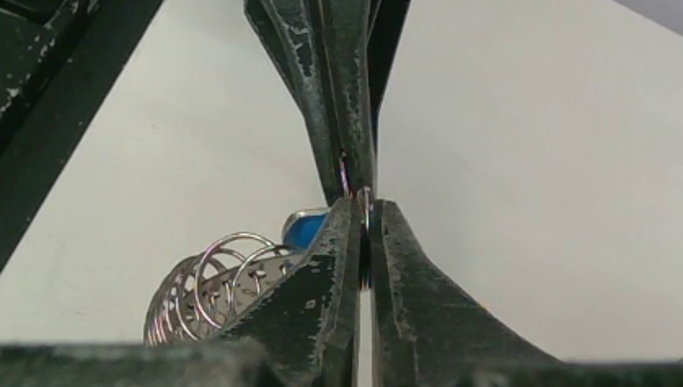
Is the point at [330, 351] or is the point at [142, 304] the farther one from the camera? point at [142, 304]
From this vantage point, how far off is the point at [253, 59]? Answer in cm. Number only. 46.5
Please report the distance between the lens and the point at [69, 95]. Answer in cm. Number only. 40.9
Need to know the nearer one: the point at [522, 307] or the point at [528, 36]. point at [522, 307]
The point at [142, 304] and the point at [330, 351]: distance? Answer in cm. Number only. 29.4
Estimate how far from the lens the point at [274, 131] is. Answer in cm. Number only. 44.1
